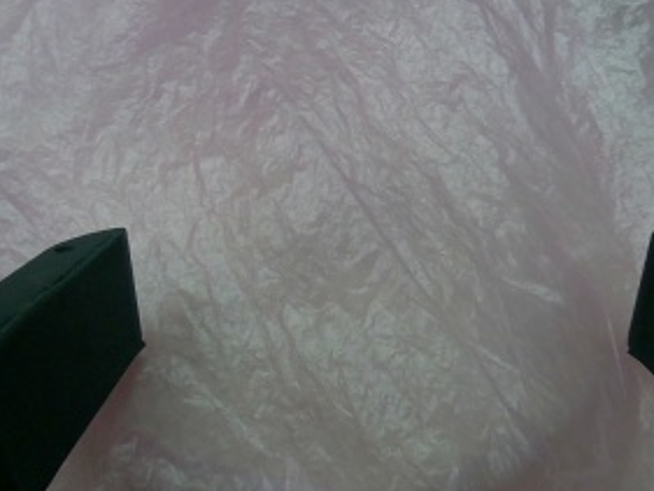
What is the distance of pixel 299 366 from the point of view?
0.125 m

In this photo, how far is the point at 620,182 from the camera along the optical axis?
143mm

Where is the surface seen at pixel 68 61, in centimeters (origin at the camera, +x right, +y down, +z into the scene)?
(-7.8, -5.6, 15.3)

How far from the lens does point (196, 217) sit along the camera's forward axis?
139 mm

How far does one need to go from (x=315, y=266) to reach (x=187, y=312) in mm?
35

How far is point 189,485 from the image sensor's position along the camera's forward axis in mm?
117

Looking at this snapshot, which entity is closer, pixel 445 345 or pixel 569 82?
pixel 445 345

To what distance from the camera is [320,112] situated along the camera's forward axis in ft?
0.490

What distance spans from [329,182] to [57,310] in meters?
0.084

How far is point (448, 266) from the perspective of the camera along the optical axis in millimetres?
135

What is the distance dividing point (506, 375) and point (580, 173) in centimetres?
6.4

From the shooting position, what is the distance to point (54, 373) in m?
0.072

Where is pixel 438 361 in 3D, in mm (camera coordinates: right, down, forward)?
(28, 29, 125)

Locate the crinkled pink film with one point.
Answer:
[361, 250]

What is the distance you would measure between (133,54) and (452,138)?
0.331 ft

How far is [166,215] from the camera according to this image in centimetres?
14.0

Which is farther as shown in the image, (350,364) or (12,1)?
(12,1)
